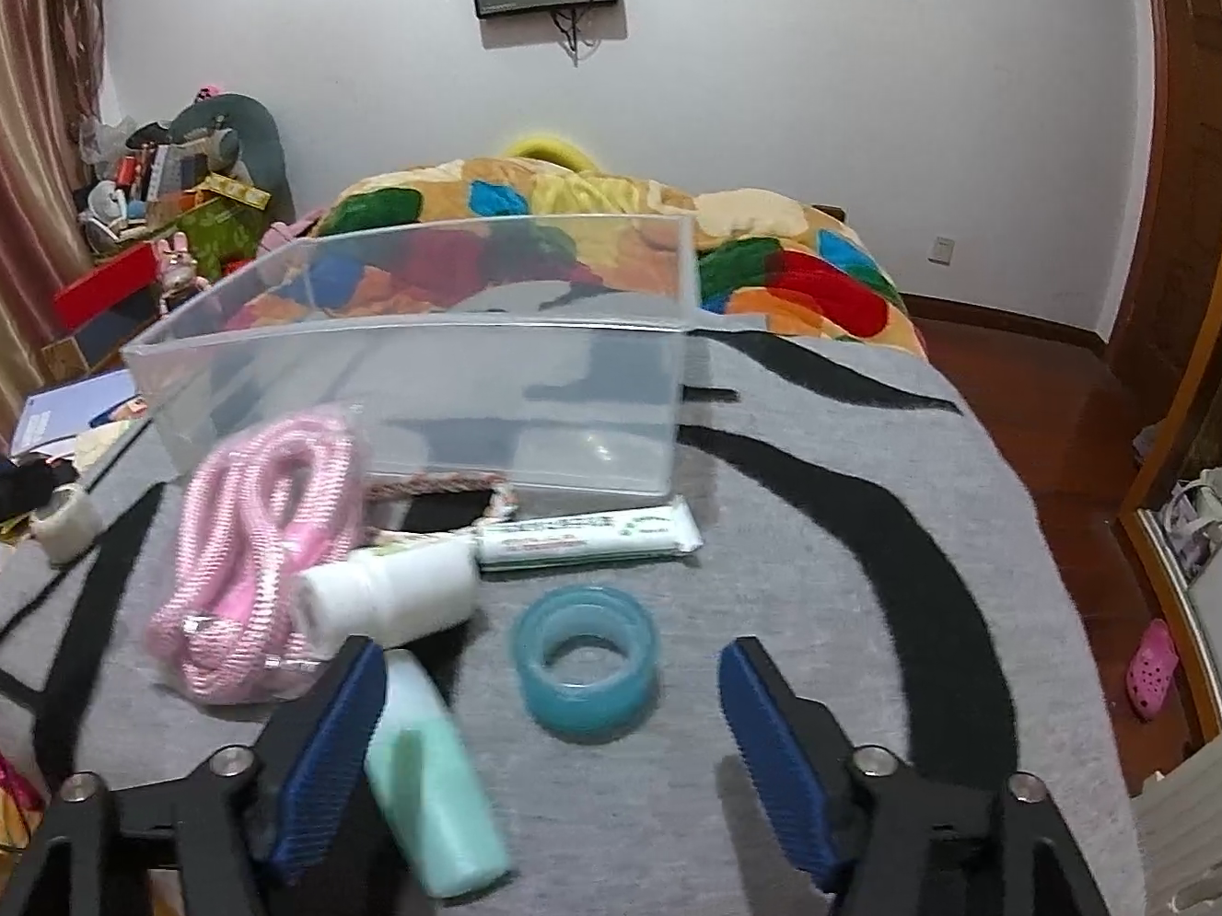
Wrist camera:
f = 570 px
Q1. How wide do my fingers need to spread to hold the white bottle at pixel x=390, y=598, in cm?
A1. 2.7

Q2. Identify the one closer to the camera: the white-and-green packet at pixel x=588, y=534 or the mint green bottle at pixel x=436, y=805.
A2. mint green bottle

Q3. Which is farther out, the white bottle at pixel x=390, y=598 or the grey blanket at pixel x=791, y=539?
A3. grey blanket

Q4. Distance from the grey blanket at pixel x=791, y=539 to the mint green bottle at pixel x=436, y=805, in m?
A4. 0.144

